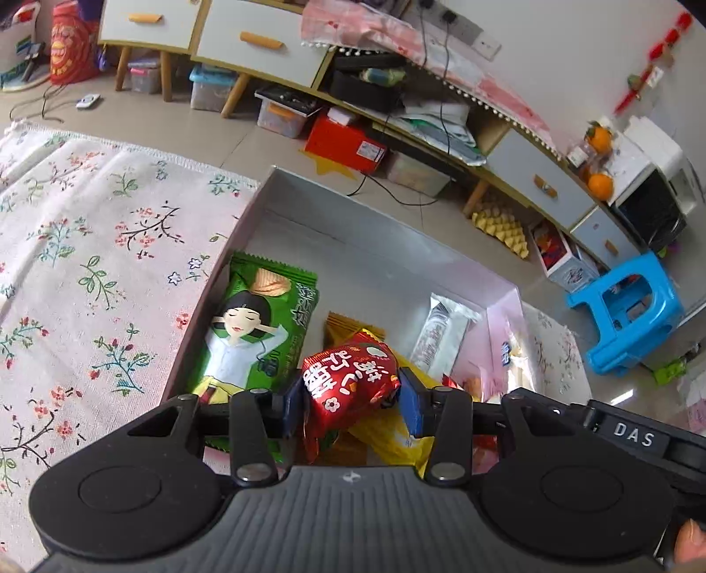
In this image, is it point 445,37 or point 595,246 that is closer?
point 445,37

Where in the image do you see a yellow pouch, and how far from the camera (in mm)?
[388, 437], 153 mm

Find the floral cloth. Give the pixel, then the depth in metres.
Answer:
(80, 247), 0.165 metres

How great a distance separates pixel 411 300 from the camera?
10.81 inches

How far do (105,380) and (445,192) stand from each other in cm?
115.1

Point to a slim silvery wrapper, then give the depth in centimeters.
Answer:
[441,331], 23.0 centimeters

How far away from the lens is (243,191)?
25.4cm

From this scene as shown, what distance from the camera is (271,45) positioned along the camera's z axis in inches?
24.81

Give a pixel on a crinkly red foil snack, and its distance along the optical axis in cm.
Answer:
(349, 388), 12.5 cm

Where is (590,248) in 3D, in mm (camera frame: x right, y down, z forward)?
(954, -204, 1040)

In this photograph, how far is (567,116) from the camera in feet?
2.902

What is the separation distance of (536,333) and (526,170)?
29.42 inches

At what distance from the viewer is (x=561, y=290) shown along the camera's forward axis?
3.823 feet

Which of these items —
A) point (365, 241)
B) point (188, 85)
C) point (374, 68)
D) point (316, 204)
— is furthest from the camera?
point (188, 85)

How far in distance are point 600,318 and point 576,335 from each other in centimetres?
12.4

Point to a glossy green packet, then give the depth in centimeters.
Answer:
(252, 335), 14.7 centimeters

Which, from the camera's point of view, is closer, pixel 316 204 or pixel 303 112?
pixel 316 204

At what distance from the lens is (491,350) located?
28.8cm

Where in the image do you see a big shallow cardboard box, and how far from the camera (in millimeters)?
(336,229), 261 millimeters

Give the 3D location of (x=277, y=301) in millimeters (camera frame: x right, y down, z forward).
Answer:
(-38, 1, 167)

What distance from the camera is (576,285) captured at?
1152 millimetres

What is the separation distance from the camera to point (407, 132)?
80.7cm

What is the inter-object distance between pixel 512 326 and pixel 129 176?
0.355m
